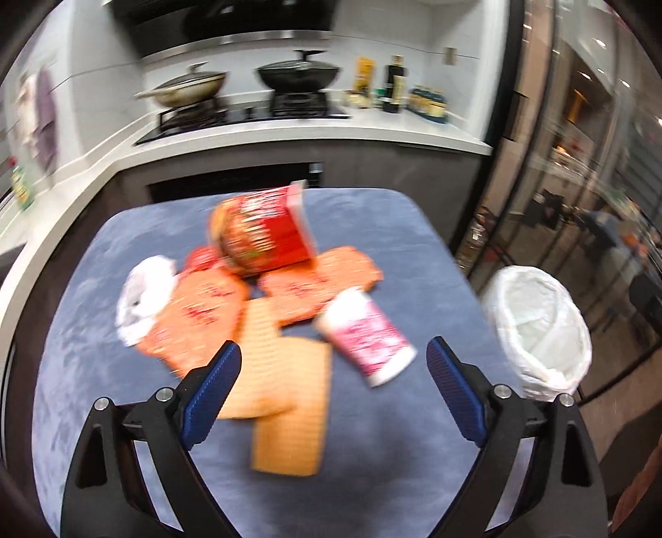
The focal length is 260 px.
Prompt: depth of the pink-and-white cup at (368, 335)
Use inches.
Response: About 8.3 inches.

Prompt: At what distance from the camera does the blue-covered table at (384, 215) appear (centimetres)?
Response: About 44.7 centimetres.

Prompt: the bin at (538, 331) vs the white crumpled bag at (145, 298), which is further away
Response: The bin.

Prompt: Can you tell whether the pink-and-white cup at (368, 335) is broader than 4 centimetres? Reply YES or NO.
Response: YES.

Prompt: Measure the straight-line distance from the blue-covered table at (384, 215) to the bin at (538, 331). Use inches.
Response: About 16.7 inches.

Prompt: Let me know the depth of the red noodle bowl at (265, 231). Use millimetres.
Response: About 237 millimetres.

